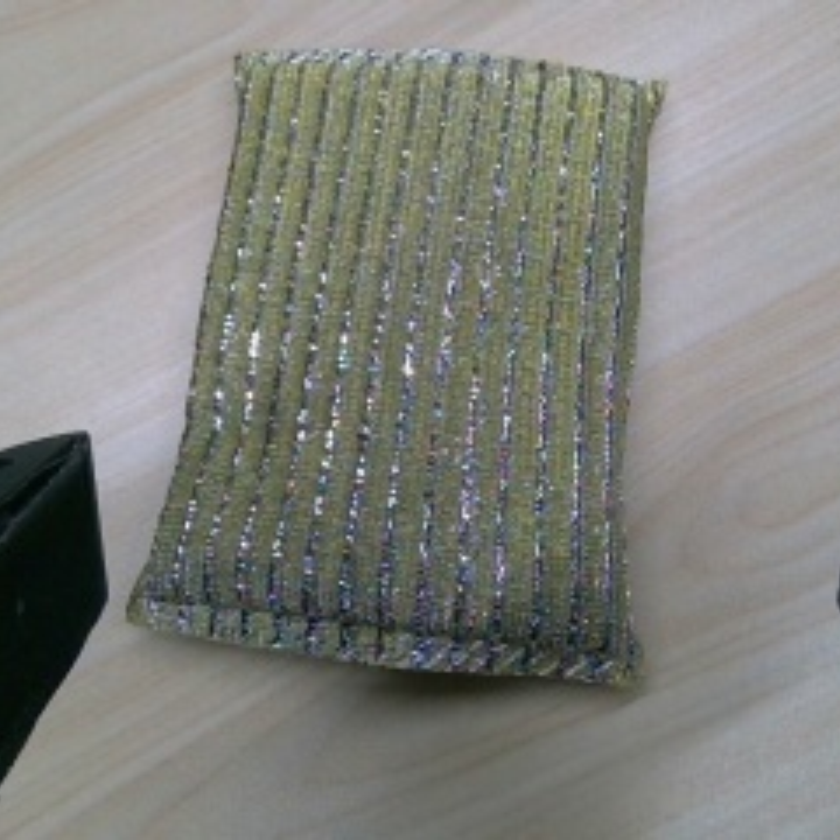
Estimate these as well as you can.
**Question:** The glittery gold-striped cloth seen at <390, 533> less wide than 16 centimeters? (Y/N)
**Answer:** Y.

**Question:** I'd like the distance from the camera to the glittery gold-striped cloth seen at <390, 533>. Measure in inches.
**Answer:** About 5.7 inches.

